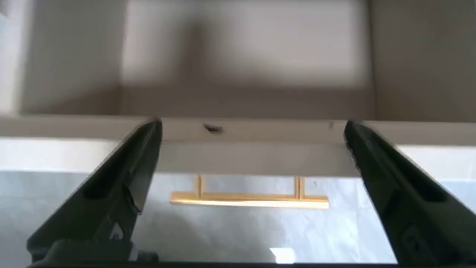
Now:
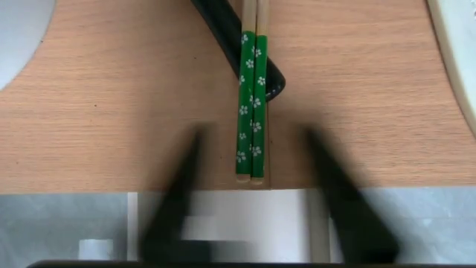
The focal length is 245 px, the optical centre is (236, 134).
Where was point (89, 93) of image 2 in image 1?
out of view
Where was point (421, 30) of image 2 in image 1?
out of view
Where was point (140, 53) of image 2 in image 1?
out of view
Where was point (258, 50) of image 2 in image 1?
out of view
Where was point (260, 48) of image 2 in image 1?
out of view
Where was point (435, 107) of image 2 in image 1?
out of view
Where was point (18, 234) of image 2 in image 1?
out of view
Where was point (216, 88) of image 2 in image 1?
out of view
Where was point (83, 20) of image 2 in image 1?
out of view
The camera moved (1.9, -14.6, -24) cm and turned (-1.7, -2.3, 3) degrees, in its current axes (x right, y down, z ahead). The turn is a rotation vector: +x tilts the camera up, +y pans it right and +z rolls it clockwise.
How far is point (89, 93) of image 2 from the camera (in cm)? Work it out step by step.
Same point in image 1: out of view, so can't triangulate
Depth ≈ 16.6 cm
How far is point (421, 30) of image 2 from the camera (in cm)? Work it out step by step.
Same point in image 1: out of view, so can't triangulate
Depth ≈ 15.4 cm
